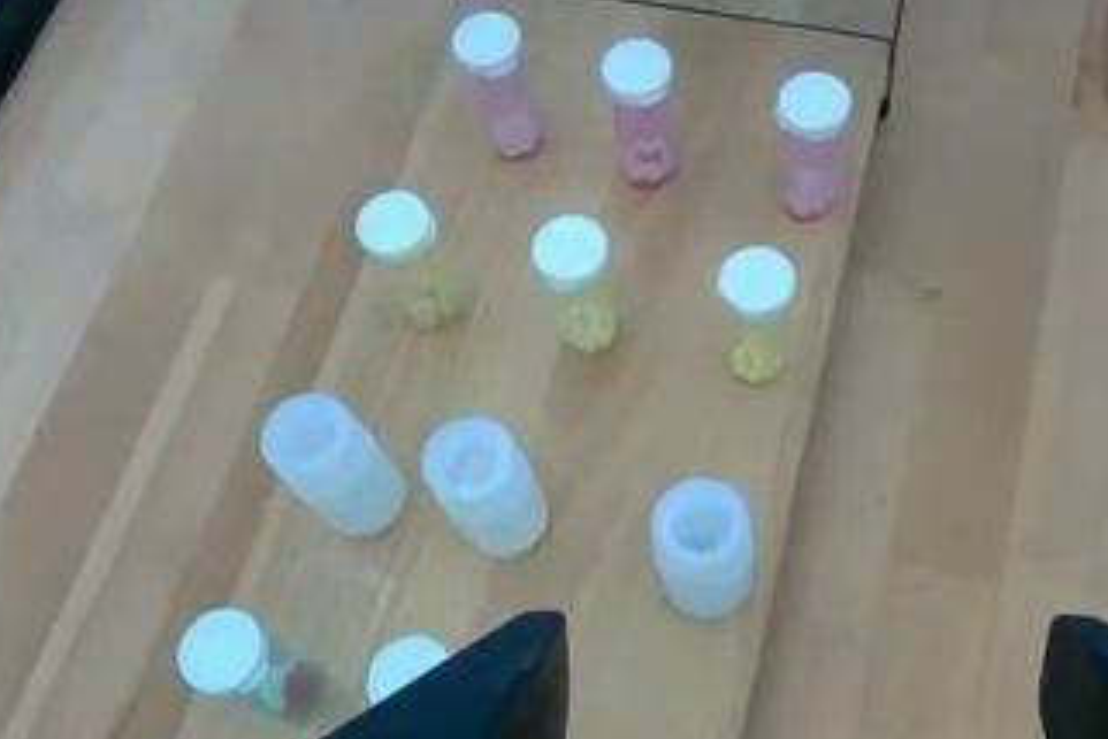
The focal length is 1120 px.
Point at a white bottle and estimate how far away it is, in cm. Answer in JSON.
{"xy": [322, 447], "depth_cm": 37.1}
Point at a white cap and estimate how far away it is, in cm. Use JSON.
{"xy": [636, 63], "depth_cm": 42.3}
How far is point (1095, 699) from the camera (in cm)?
9.4
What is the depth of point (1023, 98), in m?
0.542
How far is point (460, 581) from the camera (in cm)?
41.5
